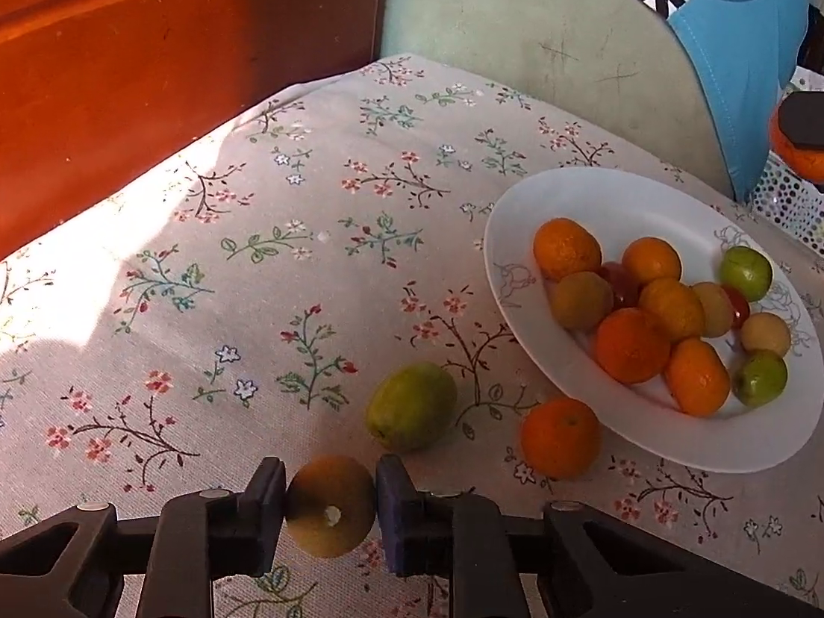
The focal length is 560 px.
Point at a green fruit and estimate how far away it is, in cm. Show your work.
Location: (410, 410)
Endpoints: (378, 441), (448, 372)
Span in the image = √((448 − 378)² + (441 − 372)²) = 98 px
Physical span ≈ 3.5 cm
Distance from the camera = focal length × physical span / span in the image = 560 × 3.5 / 98 = 20.0 cm
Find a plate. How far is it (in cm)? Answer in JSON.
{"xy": [622, 208], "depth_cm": 29.3}
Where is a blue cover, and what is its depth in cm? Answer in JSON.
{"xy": [743, 30], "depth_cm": 24.7}
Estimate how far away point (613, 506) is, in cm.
18.3
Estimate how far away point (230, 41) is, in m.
0.307
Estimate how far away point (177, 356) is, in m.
0.218
